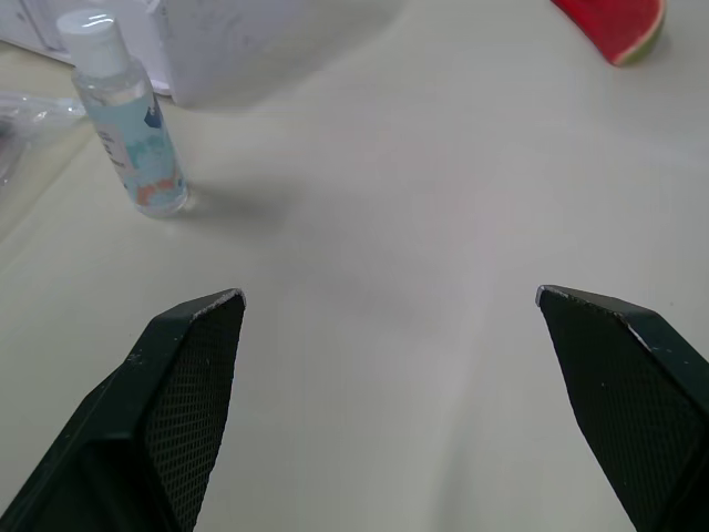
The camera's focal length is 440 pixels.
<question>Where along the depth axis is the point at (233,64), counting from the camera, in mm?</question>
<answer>349</answer>
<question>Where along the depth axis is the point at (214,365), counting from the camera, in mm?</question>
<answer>79</answer>
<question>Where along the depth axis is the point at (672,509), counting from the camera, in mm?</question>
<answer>61</answer>
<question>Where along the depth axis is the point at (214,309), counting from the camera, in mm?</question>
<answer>81</answer>
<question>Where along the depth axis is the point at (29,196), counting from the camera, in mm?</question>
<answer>260</answer>
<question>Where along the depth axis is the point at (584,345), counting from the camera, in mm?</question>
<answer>83</answer>
